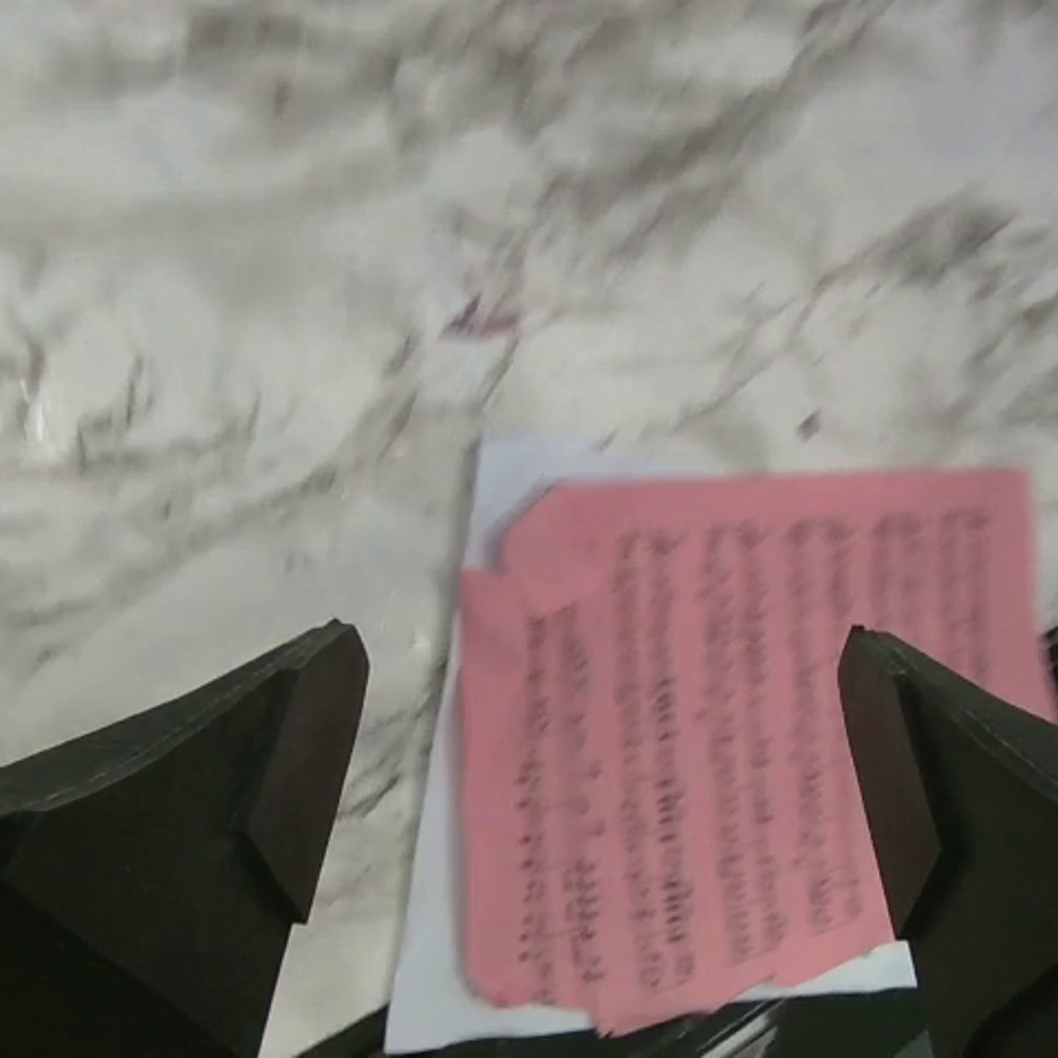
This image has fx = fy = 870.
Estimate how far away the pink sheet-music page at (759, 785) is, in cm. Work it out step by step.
Physical size ~ 20.8 cm
Edge pixels: (749, 479), (766, 982)
Apparent size = sqrt((766 - 749)**2 + (982 - 479)**2) = 503 px
Distance = focal length * physical size / apparent size = 870 * 20.8 / 503 = 36.0 cm
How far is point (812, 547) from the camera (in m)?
0.366
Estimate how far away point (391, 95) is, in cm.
27.9
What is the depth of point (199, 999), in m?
0.093
